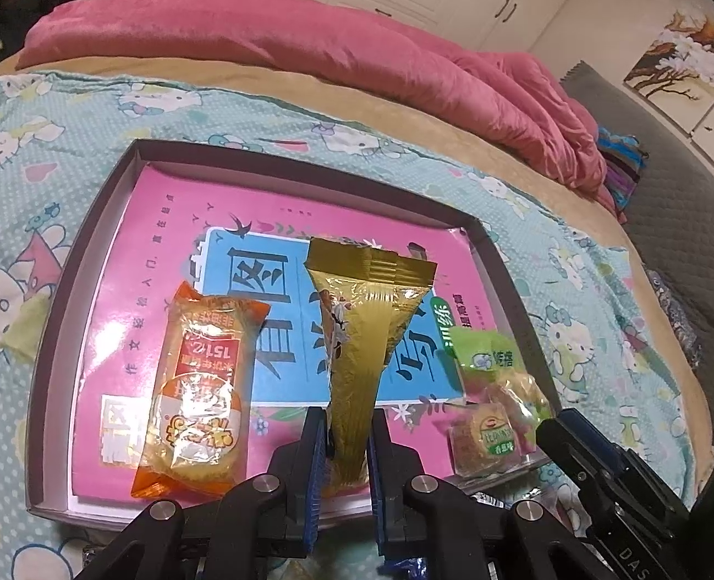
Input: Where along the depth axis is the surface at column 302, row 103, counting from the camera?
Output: Approx. 37.7 centimetres.
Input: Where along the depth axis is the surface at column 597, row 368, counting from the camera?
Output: Approx. 31.0 centimetres.
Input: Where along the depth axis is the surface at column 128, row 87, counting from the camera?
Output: Approx. 26.7 centimetres.
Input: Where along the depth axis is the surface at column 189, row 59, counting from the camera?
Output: Approx. 35.9 centimetres.
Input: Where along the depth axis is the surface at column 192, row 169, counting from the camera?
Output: Approx. 21.4 centimetres.
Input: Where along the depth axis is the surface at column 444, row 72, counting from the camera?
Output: Approx. 57.1 centimetres.
